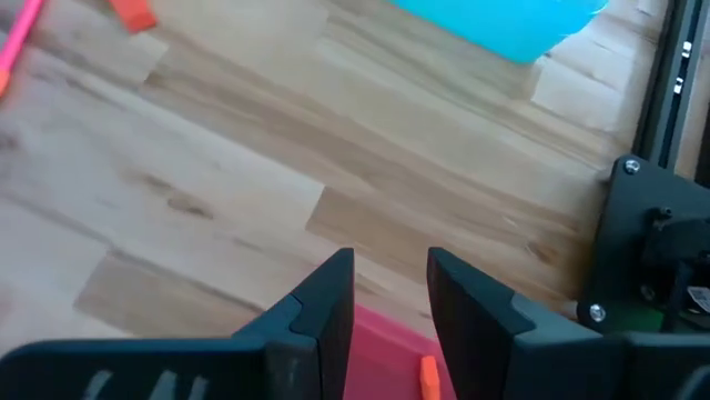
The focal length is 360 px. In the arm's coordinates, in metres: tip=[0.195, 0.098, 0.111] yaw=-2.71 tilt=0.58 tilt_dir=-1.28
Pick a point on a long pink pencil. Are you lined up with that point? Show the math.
Long pink pencil: pixel (11, 50)
Where the gripper would land: (360, 270)
Gap right in the image ≈ -0.233 m
Gap up in the image ≈ 0.142 m
Image right, in the arm's axes = (cos(yaw), sin(yaw)) = (cos(-2.71), sin(-2.71)) = (-0.908, -0.418)
Image up, in the arm's axes = (-sin(yaw), cos(yaw)) = (0.418, -0.908)
Move = gap right × image right + gap up × image up = -0.233 × (-0.908, -0.418) + 0.142 × (0.418, -0.908) = (0.271, -0.032) m
Goal = tip + move = (0.195, 0.098) + (0.271, -0.032) = (0.466, 0.066) m
Distance to move = √(0.271² + (-0.032)²) = 0.273 m
Lined up (within 0.02 m)? 0.273 ≥ 0.02, so no
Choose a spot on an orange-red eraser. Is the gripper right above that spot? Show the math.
Orange-red eraser: pixel (137, 16)
Where the gripper would land: (360, 270)
Gap right in the image ≈ -0.160 m
Gap up in the image ≈ 0.176 m
Image right, in the arm's axes = (cos(yaw), sin(yaw)) = (cos(-2.71), sin(-2.71)) = (-0.908, -0.418)
Image up, in the arm's axes = (-sin(yaw), cos(yaw)) = (0.418, -0.908)
Move = gap right × image right + gap up × image up = -0.160 × (-0.908, -0.418) + 0.176 × (0.418, -0.908) = (0.219, -0.093) m
Goal = tip + move = (0.195, 0.098) + (0.219, -0.093) = (0.414, 0.005) m
Distance to move = √(0.219² + (-0.093)²) = 0.238 m
Lined up (within 0.02 m)? 0.238 ≥ 0.02, so no
